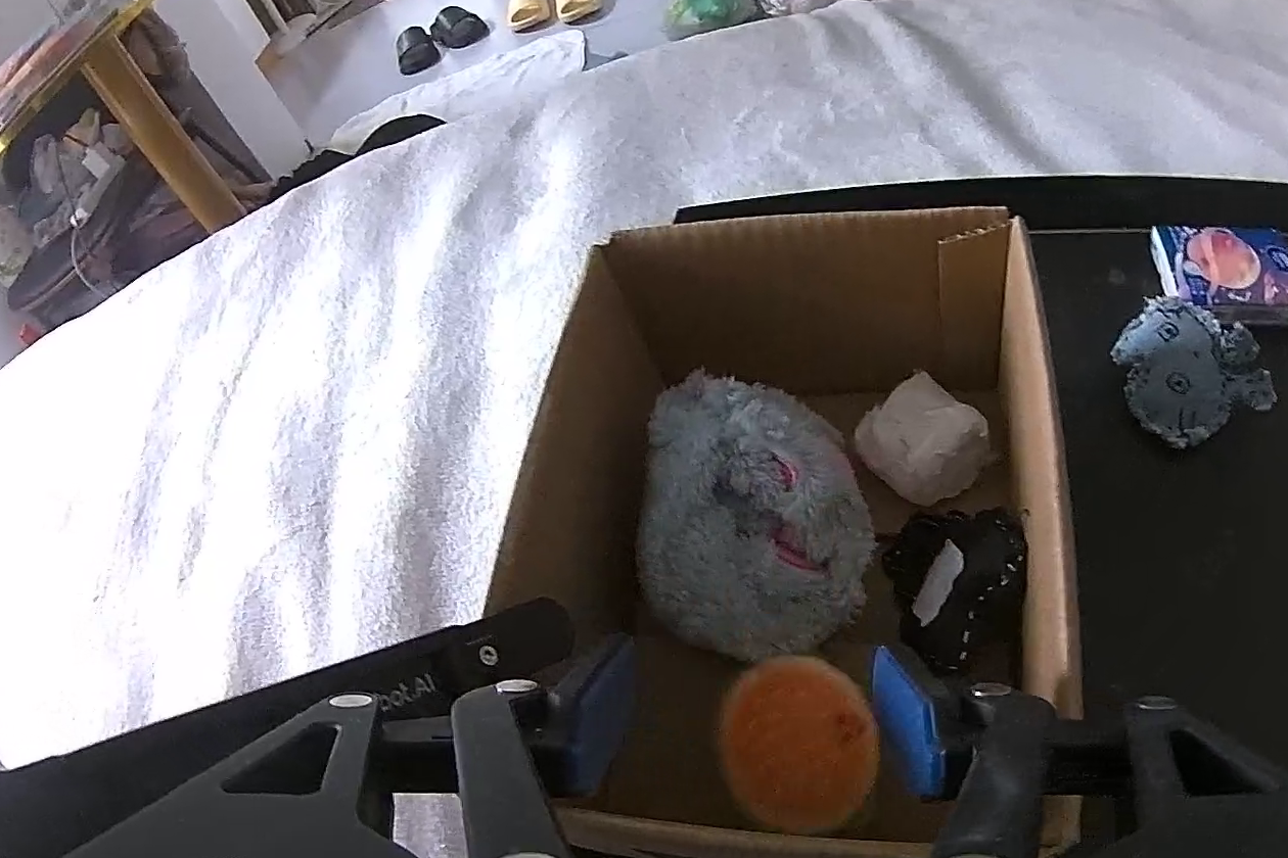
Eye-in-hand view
If the image were mistakenly rotated 180 degrees, which side of centre would the blue-grey fabric toy at 1183,375 land on, right or left? Answer: left
In standard image coordinates, where y grows downward, which of the grey fluffy plush at 749,522 or the blue-grey fabric toy at 1183,375 has the smaller y value? Answer: the blue-grey fabric toy
If a finger tracing straight across the picture must touch the grey fluffy plush at 749,522 before the small tissue packet at 1233,278, does it start from the right or left? Answer: left
If I drag the small tissue packet at 1233,278 straight toward the grey fluffy plush at 749,522, which way does it move in the image, right or left? Answer: left
Which side edge of the image, right or left, would the blue-grey fabric toy at 1183,375 reach first if pushed sideways along the shortest route out? Answer: right
